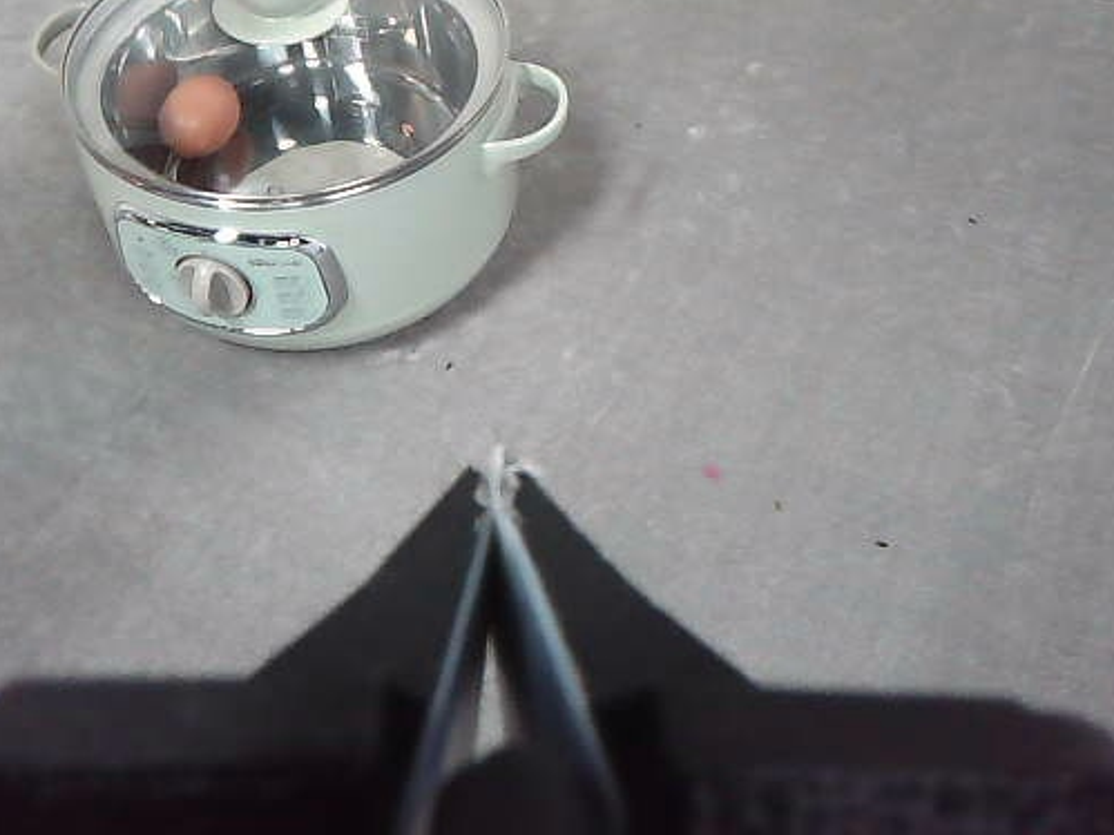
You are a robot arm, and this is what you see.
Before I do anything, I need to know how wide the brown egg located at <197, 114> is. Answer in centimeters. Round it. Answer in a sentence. From the image, the width of the brown egg located at <197, 114> is estimated at 5 centimeters.
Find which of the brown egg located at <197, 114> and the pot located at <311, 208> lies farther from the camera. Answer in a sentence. Seen from the camera, of the brown egg located at <197, 114> and the pot located at <311, 208> the further one is the brown egg.
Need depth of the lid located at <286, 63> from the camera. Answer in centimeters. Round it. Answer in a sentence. The lid located at <286, 63> appears at a camera distance of 61 centimeters.
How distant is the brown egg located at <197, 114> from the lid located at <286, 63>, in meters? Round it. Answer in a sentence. The distance from the lid located at <286, 63> to the brown egg located at <197, 114> is 0.06 meters.
